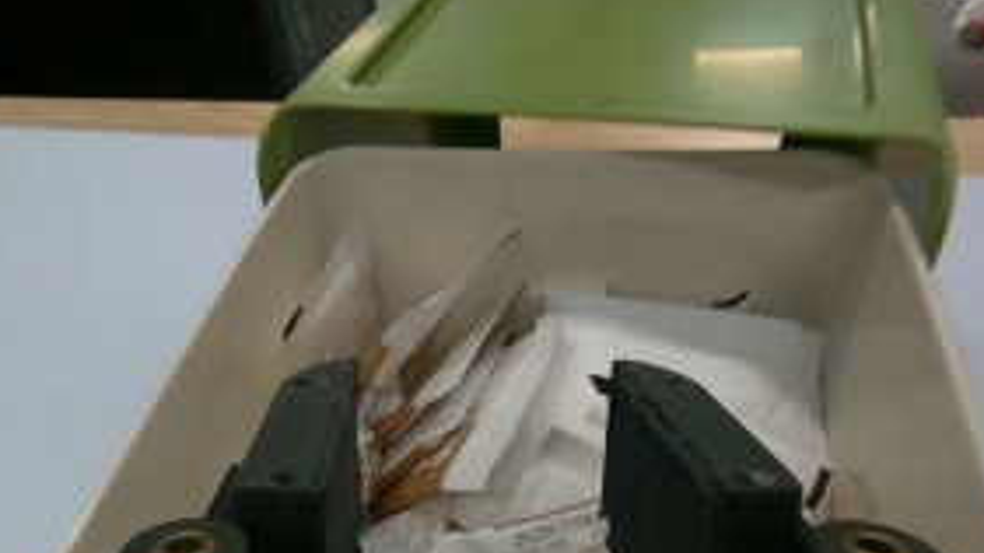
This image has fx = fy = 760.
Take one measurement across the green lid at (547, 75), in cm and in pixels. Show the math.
True span: about 13.9 cm
Edge pixels: (330, 56), (944, 111)
Span in pixels = sqrt((944 - 330)^2 + (111 - 56)^2) = 616 px
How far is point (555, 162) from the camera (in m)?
0.18
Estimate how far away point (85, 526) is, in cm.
12.1
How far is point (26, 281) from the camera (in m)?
0.37
